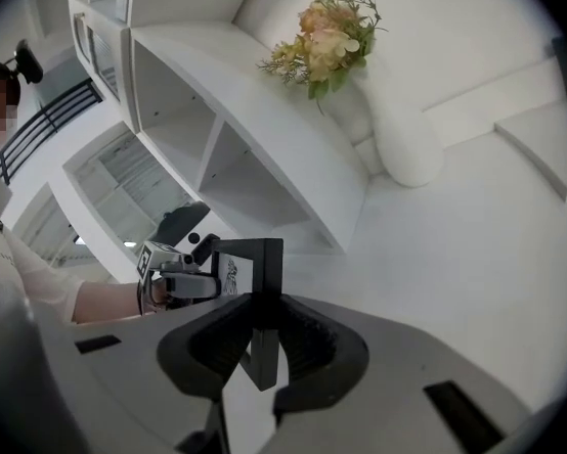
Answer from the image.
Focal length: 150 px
distance from camera to the spot at (221, 98)	0.135 m
range to the spot at (358, 148)	0.306 m
far object the spot at (158, 138) vs the spot at (328, 215)	the spot at (158, 138)
estimated depth of the spot at (216, 89)	0.132 m
the spot at (328, 215) ↔ the spot at (251, 143) distance	0.137 m
depth at the spot at (251, 143)	0.159 m
estimated 3D distance, the spot at (198, 206) to the spot at (216, 89)	0.665 m
real distance the spot at (358, 148) to the spot at (158, 138)	0.500 m
